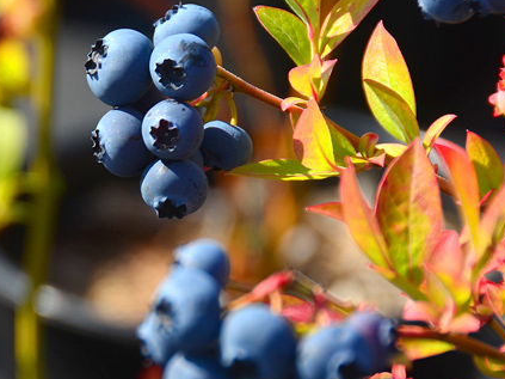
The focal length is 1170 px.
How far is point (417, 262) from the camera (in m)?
0.227
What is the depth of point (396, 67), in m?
0.271
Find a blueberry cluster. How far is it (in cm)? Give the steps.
Pixel: (166, 121)
Endpoints: (154, 25), (178, 216)
Span in pixels = √((178 − 154)² + (216 − 25)²) = 193 px
Physical span ≈ 4.1 cm
Distance = focal length × physical span / span in pixels = 1170 × 4.1 / 193 = 24.9 cm
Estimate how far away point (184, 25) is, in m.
0.253
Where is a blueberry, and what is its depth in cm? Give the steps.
Pixel: (183, 315)
Endpoints: (156, 360), (207, 273)
Span in pixels = √((207 − 156)² + (360 − 273)²) = 101 px
Physical span ≈ 1.8 cm
Distance = focal length × physical span / span in pixels = 1170 × 1.8 / 101 = 20.9 cm
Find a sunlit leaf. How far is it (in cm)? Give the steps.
Pixel: (410, 211)
Endpoints: (408, 280), (414, 140)
Span in pixels = √((414 − 408)² + (280 − 140)²) = 140 px
Physical span ≈ 2.7 cm
Distance = focal length × physical span / span in pixels = 1170 × 2.7 / 140 = 22.6 cm
